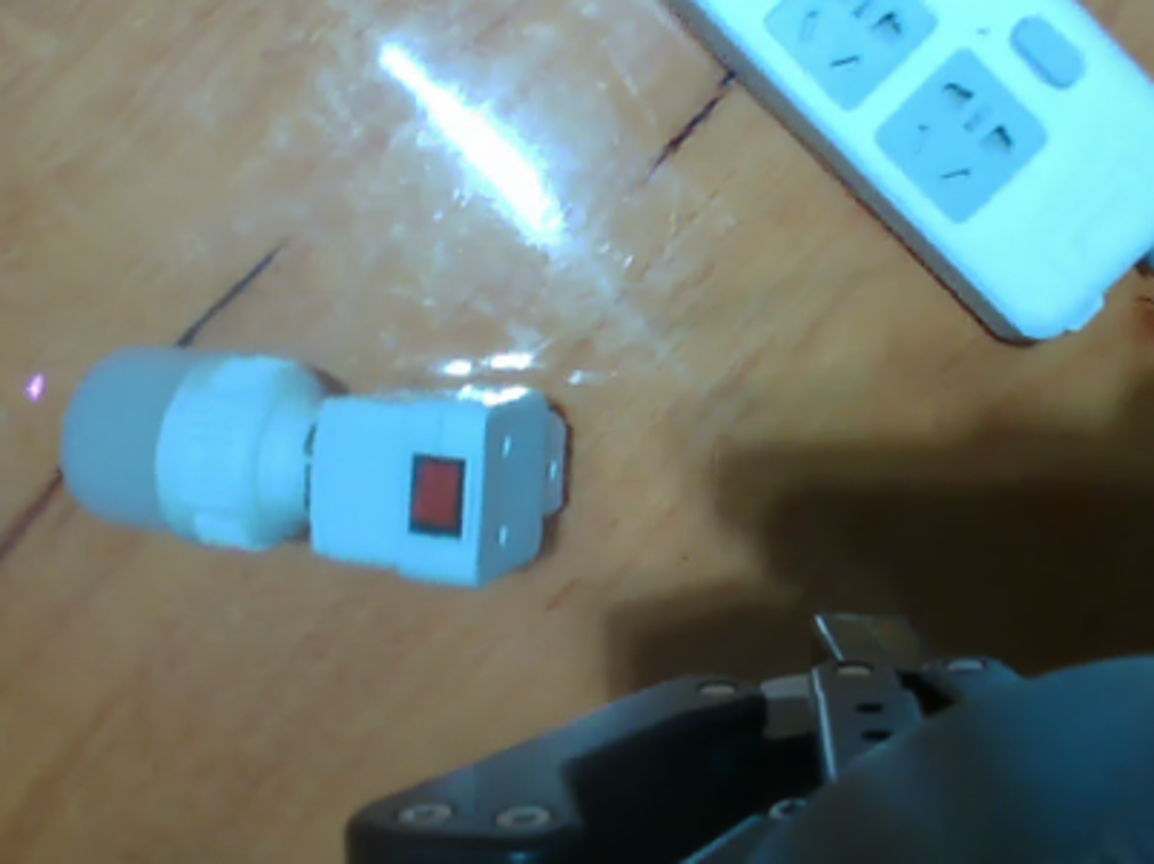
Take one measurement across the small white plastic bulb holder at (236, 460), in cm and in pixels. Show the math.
Physical size ≈ 12.8 cm
Opposite edges: (65, 435), (564, 496)
Size in pixels = √((564 − 65)² + (496 − 435)²) = 503 px
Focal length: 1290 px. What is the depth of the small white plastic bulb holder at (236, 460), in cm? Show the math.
Distance = focal length × physical size / size in pixels = 1290 × 12.8 / 503 = 32.8 cm
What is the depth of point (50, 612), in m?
0.37
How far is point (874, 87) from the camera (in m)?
0.34
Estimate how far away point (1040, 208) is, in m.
0.34
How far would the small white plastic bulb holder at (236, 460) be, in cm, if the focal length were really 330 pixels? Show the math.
Distance = focal length × physical size / size in pixels = 330 × 12.8 / 503 = 8.4 cm
